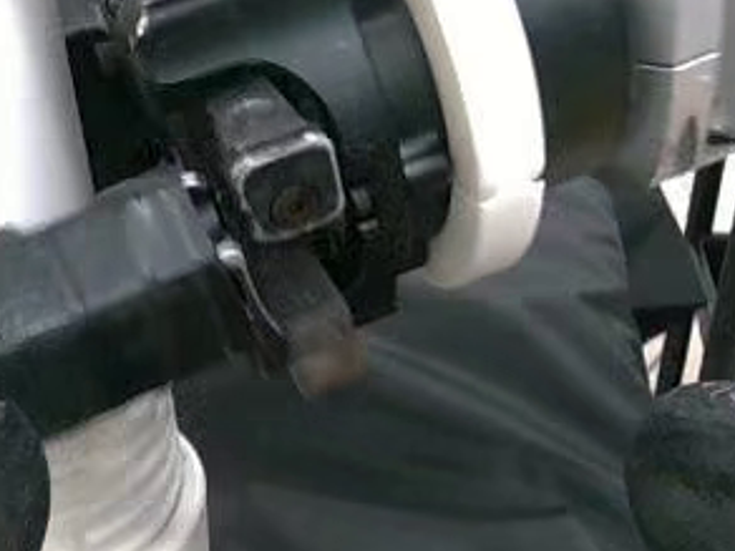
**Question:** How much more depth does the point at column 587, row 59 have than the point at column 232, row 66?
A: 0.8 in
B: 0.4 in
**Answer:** A: 0.8 in

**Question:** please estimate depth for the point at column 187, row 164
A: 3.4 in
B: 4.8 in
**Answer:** B: 4.8 in

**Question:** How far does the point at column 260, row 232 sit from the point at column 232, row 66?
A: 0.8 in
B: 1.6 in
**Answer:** A: 0.8 in

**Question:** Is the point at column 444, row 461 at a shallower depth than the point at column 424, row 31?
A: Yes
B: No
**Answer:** B: No

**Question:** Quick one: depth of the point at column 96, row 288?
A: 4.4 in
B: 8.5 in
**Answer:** A: 4.4 in

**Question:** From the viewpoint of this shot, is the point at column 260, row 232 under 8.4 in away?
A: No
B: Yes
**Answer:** B: Yes

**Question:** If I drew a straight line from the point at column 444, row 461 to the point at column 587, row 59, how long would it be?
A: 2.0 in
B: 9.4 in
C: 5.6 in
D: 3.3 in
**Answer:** C: 5.6 in

